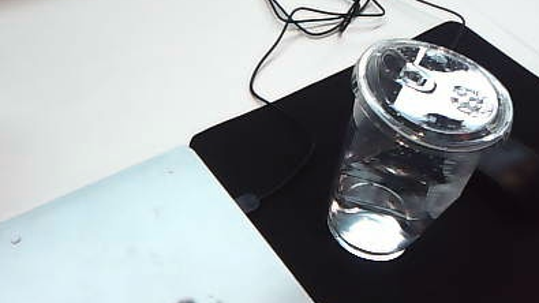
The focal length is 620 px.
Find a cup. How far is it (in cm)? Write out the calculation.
Location: (431, 108)
Endpoints: (345, 141), (475, 164)
Size in pixels = √((475 − 345)² + (164 − 141)²) = 132 px
True size ≈ 7.8 cm
Distance from the camera = focal length × true size ÷ size in pixels = 620 × 7.8 ÷ 132 = 36.6 cm
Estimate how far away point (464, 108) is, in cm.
36.0
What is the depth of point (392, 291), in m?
0.43
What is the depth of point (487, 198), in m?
0.51
